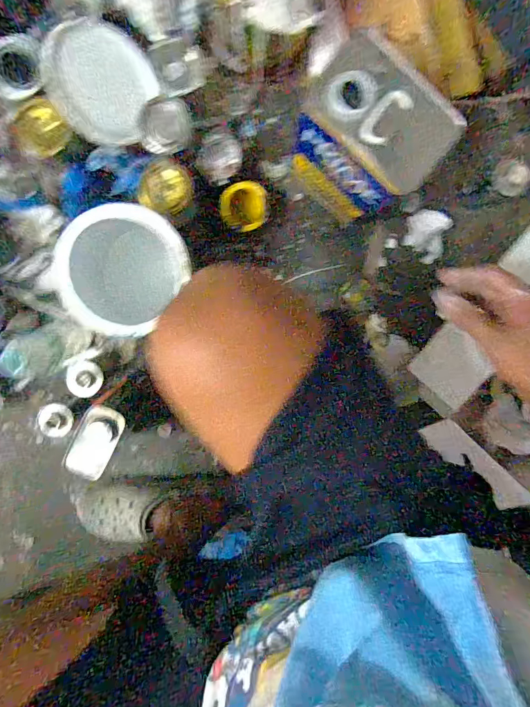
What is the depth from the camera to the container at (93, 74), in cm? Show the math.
Opposite edges: (100, 20), (100, 145)
Physical size across the line of sight ≈ 17.6 cm
Size in the image = 145 - 20 = 125 px
Focal length ≈ 390 px
Depth = focal length · physical size / size in the image = 390 · 17.6 / 125 = 54.9 cm
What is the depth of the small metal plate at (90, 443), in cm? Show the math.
Opposite edges: (110, 408), (76, 475)
Physical size across the line of sight ≈ 10.8 cm
Size in the image = √((110 - 76)² + (475 - 408)²) = 75 px
Depth = focal length · physical size / size in the image = 390 · 10.8 / 75 = 56.2 cm
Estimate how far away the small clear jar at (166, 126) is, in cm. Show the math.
Opposite edges: (164, 97), (164, 155)
Physical size across the line of sight ≈ 8.2 cm
Size in the image = 155 - 97 = 58 px
Depth = focal length · physical size / size in the image = 390 · 8.2 / 58 = 55.1 cm
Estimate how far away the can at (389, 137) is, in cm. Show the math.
Opposite edges: (418, 71), (309, 195)
Physical size across the line of sight ≈ 23.6 cm
Size in the image = √((418 - 309)² + (195 - 71)²) = 165 px
Depth = focal length · physical size / size in the image = 390 · 23.6 / 165 = 55.8 cm
